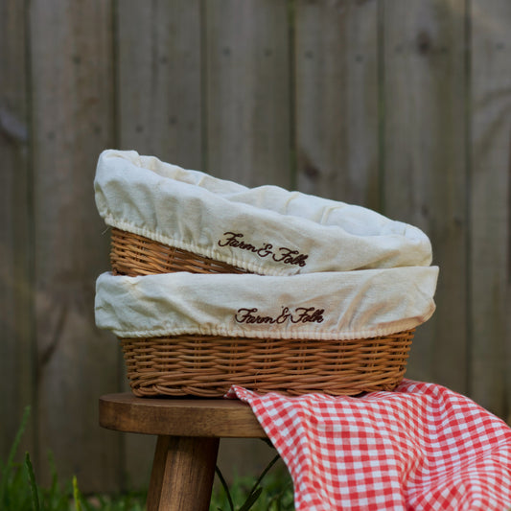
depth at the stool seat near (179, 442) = 1167 mm.
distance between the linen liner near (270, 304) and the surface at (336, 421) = 145 mm.
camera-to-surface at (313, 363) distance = 1165 mm.
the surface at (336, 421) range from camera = 1092 mm.
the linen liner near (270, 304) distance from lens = 1137 mm.
